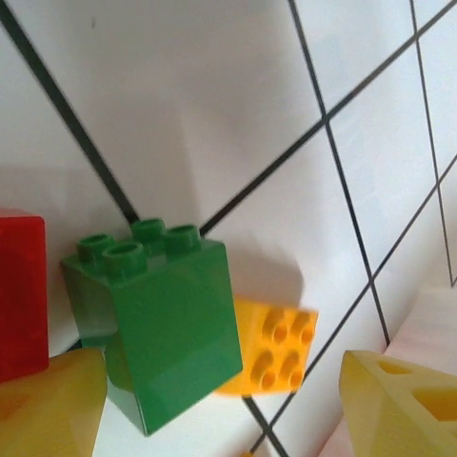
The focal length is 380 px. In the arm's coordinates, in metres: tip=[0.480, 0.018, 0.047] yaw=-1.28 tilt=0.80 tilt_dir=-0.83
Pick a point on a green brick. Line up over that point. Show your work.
Green brick: at (164, 332)
Where the gripper would land: (208, 360)
Gap right in the picture ~ -0.013 m
Gap up in the picture ~ 0.011 m
Picture right, in the arm's axes = (cos(yaw), sin(yaw)) = (cos(-1.28), sin(-1.28)) = (0.287, -0.958)
Picture up, in the arm's axes = (-sin(yaw), cos(yaw)) = (0.958, 0.287)
Move = gap right * picture right + gap up * picture up = -0.013 * (0.287, -0.958) + 0.011 * (0.958, 0.287) = (0.007, 0.016) m
New position = tip + move = (0.480, 0.018) + (0.007, 0.016) = (0.487, 0.034) m
Length of the move = sqrt(0.007**2 + 0.016**2) = 0.017 m
Lined up already (within 0.02 m)? 0.017 < 0.02, so yes
